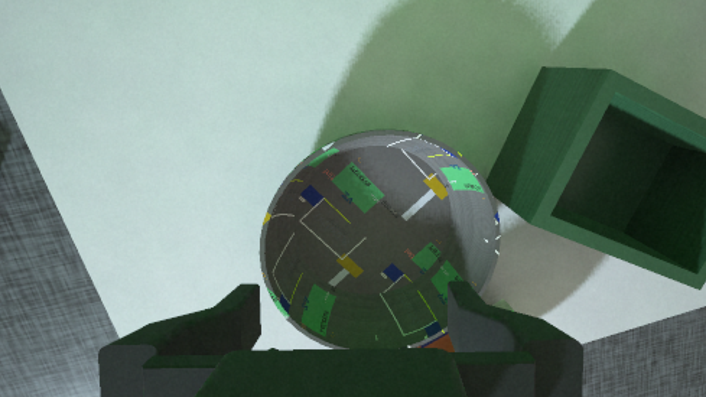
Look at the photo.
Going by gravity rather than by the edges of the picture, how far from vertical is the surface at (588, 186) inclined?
90°.
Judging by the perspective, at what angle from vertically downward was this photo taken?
19°.
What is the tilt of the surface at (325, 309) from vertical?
21°.
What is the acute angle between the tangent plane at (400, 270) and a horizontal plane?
0°.
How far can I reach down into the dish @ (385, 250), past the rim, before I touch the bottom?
0.039 metres.
